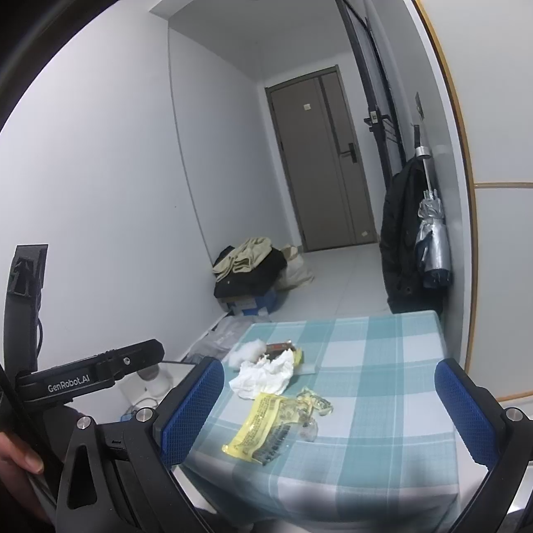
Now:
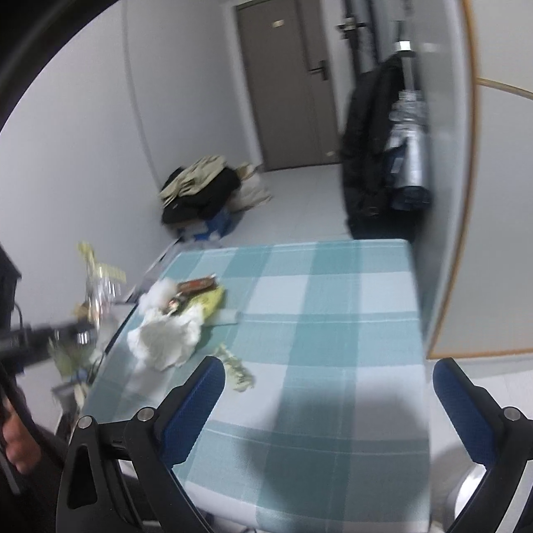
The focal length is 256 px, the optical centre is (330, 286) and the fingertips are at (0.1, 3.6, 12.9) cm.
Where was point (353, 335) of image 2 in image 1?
[400, 376]
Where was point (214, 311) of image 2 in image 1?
[297, 365]
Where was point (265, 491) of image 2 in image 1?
[344, 474]
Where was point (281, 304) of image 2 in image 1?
[348, 359]
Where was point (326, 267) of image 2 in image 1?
[378, 334]
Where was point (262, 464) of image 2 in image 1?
[342, 458]
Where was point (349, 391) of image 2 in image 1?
[399, 409]
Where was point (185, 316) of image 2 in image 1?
[278, 366]
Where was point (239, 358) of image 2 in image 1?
[320, 395]
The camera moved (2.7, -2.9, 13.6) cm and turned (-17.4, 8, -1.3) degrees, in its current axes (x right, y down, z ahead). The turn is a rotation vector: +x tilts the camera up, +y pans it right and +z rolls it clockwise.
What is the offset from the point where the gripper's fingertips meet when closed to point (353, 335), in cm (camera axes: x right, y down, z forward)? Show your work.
Match in image 1: (400, 376)
Lens distortion: too large to triangulate
Estimated depth: about 26.3 cm
Right of the camera = (x - centre x) * depth / focal length = (353 - 330) * 26.3 / 256 = 2.4 cm
Down from the camera = (y - centre y) * depth / focal length = (335 - 286) * 26.3 / 256 = 5.0 cm
From the fingertips = (right, down, depth) - fingertips = (2.4, 5.0, 26.3) - (0.1, 3.6, 12.9) = (2.3, 1.4, 13.4) cm
Would closing now pinch that exact spot? no
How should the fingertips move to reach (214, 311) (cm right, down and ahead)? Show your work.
Match in image 1: (297, 365)
Lens distortion: too large to triangulate
Estimated depth: about 30.0 cm
Right of the camera: about -14.8 cm
Down from the camera: about 3.2 cm
From the fingertips = (right, down, depth) - fingertips = (-14.8, 3.2, 30.0) - (0.1, 3.6, 12.9) = (-14.9, -0.4, 17.1) cm
Would closing now pinch that exact spot? no
